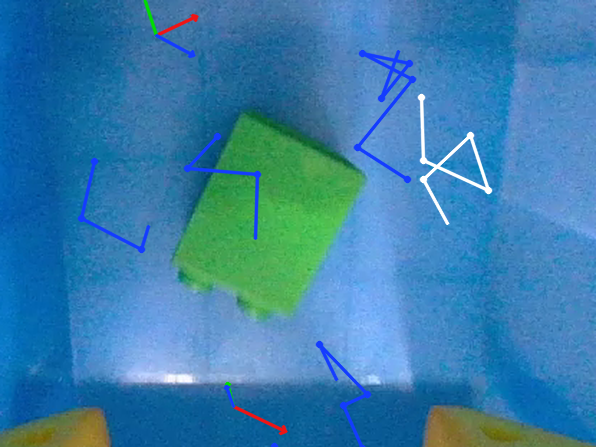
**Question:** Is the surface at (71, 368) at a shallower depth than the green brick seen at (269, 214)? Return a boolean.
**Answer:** False

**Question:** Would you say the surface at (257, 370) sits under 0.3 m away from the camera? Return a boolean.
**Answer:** True

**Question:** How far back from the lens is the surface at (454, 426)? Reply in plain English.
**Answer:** Roughly 0.082 m.

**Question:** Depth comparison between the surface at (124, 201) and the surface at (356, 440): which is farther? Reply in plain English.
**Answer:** The surface at (356, 440), it's more distant.

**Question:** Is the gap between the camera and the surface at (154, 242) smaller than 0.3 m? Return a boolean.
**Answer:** True

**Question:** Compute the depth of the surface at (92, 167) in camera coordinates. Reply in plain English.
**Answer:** 0.152 m or so.

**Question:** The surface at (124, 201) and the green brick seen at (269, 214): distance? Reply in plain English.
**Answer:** approx 0.052 m

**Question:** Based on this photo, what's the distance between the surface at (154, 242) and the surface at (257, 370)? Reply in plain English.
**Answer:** Best guess: 0.051 m.

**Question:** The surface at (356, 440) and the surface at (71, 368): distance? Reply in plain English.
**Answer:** Roughly 0.093 m in a straight line.

